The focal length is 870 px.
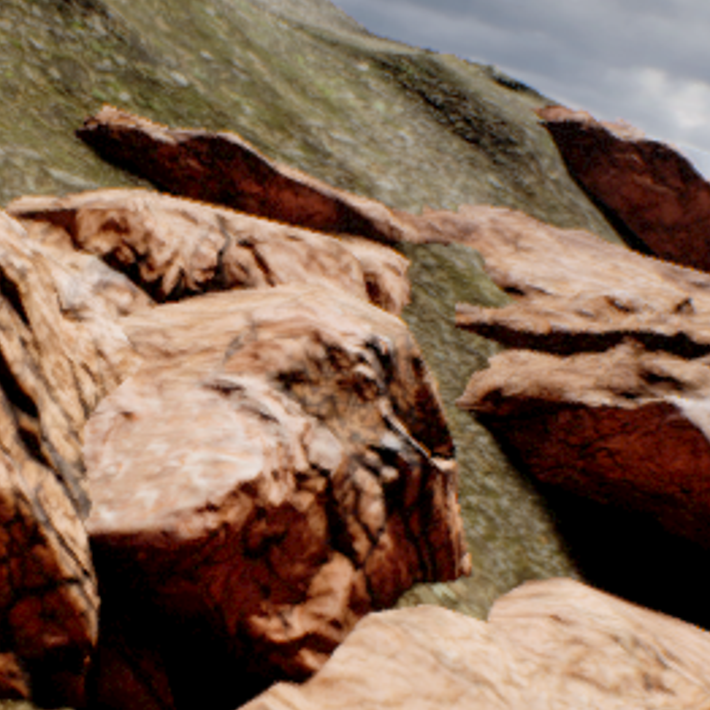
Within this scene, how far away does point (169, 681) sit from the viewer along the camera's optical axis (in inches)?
787

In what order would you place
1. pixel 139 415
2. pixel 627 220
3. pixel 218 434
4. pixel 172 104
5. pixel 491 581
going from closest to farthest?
pixel 218 434 < pixel 139 415 < pixel 491 581 < pixel 172 104 < pixel 627 220

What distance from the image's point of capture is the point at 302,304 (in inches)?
1145

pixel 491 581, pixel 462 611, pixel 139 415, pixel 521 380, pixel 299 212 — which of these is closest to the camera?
pixel 139 415

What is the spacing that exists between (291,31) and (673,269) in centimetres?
3396

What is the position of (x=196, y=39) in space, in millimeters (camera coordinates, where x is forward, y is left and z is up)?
(58236, 10748, 20376)

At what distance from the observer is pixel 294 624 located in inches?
848

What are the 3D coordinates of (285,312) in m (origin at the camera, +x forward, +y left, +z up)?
(28.38, 2.39, 1.26)

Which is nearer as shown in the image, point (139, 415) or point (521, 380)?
point (139, 415)

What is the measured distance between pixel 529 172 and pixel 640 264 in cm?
1261

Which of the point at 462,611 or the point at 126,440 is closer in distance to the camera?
the point at 126,440

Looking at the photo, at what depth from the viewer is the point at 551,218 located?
70.0m

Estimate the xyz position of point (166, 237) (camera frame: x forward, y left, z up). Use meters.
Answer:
(32.43, 7.18, 4.36)

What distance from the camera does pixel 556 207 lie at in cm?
7197

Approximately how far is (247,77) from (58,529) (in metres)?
44.8

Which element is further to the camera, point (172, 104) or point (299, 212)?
point (172, 104)

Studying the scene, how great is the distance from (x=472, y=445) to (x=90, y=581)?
2223 centimetres

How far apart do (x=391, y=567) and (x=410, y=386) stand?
6720 mm

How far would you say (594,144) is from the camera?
268 ft

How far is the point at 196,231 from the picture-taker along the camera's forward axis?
111 ft

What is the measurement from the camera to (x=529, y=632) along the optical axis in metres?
26.9

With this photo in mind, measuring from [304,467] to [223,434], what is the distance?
8.48 feet

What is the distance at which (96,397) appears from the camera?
24.0 meters
